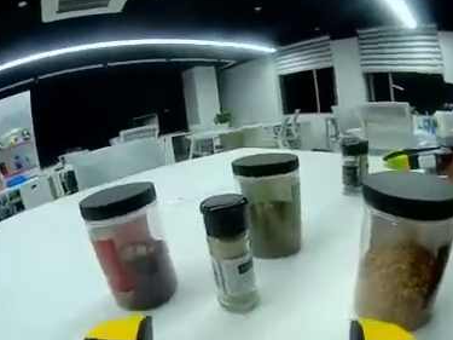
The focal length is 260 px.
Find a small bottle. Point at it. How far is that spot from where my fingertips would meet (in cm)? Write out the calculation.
Where the fingertips would meet: pixel (237, 303), depth ≈ 12.4 cm
Small bottle: pixel (225, 215), depth ≈ 20.0 cm
Ahead = object depth - fingertip depth = 20.0 - 12.4 = 7.6 cm
Right of the fingertips ≈ -1.1 cm
Down from the fingertips ≈ -4.2 cm
Total distance = sqrt(ahead^2 + right^2 + down^2) = sqrt(7.6^2 + (-1.1)^2 + (-4.2)^2) = 8.8 cm
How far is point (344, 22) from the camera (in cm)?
323.3
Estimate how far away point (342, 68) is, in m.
3.911
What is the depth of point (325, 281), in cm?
25.8
